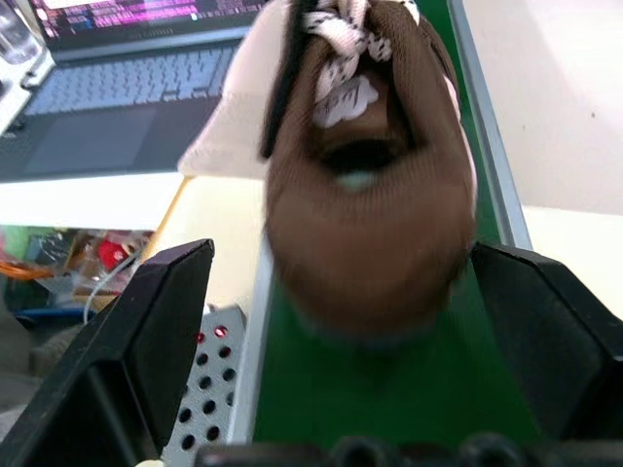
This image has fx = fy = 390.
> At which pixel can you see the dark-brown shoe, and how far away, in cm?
(365, 195), 9.0 cm
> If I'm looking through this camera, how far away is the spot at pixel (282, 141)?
Somewhere near 10.5 cm.
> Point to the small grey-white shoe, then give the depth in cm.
I can't answer that: there isn't a small grey-white shoe in the photo.
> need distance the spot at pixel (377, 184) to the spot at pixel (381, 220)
1.2 cm or so.
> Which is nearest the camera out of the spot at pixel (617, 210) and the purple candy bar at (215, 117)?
I'd need a view that shows the purple candy bar, and this one doesn't.
